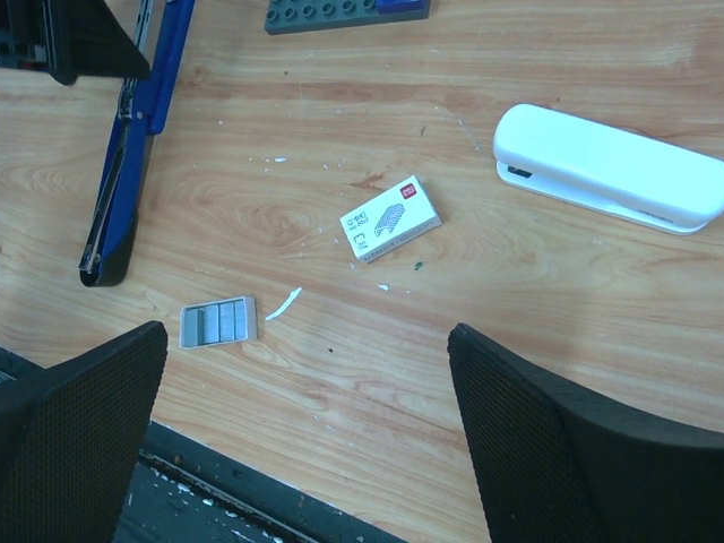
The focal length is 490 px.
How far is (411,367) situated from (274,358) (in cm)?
9.5

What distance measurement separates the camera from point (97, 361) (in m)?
0.10

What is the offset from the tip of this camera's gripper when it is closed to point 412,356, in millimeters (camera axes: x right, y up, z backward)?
(47, -32, -144)

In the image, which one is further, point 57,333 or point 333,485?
point 57,333

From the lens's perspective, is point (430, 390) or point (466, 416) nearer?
point (466, 416)

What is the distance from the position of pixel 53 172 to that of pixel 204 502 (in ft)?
1.12

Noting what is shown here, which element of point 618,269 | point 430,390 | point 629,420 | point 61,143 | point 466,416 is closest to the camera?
point 629,420

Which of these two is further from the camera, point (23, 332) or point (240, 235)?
point (23, 332)

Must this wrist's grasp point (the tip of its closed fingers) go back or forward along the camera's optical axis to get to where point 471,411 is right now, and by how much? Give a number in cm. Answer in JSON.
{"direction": "back", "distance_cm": 2.1}

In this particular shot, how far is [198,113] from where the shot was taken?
39.0 cm

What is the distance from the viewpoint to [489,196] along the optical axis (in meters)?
0.29

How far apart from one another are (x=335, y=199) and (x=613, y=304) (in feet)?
0.58

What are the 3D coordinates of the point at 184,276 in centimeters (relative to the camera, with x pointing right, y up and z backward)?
(-13.7, -0.4, -36.6)

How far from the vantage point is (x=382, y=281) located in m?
0.31

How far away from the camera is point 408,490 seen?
0.28m

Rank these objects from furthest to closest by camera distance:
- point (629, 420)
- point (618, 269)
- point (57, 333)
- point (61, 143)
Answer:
1. point (61, 143)
2. point (57, 333)
3. point (618, 269)
4. point (629, 420)

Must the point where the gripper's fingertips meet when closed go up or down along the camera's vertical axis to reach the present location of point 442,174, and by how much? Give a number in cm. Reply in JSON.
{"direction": "up", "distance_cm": 7.9}

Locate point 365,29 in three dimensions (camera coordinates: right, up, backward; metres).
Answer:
(0.002, 0.172, -0.344)

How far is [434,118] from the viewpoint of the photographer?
0.31 metres

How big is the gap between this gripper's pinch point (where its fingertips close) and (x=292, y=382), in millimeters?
180

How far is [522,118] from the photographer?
9.57 inches

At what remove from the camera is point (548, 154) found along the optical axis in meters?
0.24

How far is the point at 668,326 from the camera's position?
0.25 m

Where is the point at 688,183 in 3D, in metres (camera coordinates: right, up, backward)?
(0.143, 0.039, -0.223)

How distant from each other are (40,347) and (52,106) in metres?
0.24

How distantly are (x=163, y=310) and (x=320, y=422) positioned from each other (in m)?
0.16

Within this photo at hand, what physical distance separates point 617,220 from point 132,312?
1.130ft
